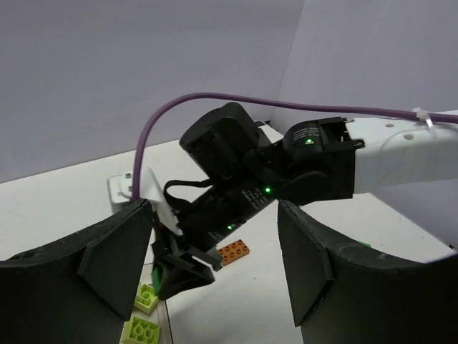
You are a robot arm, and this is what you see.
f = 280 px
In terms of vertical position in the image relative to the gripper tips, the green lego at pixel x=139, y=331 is further down.
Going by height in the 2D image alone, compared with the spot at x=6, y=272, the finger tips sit higher.
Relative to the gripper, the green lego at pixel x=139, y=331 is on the left.
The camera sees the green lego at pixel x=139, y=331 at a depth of 16 inches.
